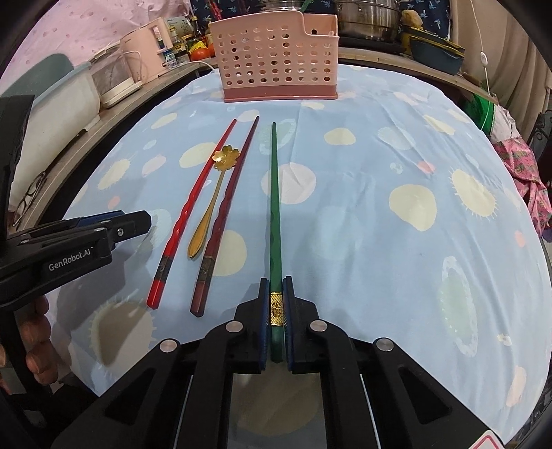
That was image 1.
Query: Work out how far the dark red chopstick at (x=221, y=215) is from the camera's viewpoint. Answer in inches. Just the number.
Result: 6.3
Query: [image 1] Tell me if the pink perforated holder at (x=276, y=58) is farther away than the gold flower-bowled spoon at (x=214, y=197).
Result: yes
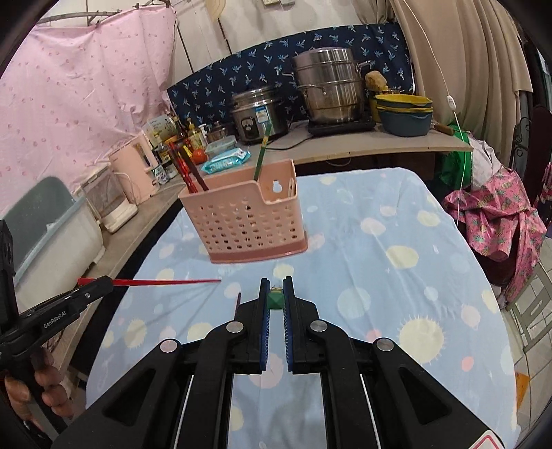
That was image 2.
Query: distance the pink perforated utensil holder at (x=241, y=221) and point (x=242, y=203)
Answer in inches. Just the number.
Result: 1.3
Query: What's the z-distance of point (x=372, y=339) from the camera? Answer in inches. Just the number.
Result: 8.4
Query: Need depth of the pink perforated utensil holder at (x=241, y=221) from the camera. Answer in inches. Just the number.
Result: 12.9
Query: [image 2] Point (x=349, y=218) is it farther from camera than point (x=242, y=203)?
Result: yes
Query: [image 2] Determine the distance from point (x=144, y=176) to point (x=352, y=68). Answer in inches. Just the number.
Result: 35.7
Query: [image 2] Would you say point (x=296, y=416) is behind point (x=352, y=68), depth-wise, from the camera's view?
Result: no
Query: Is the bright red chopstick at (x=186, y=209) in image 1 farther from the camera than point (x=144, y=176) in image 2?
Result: no
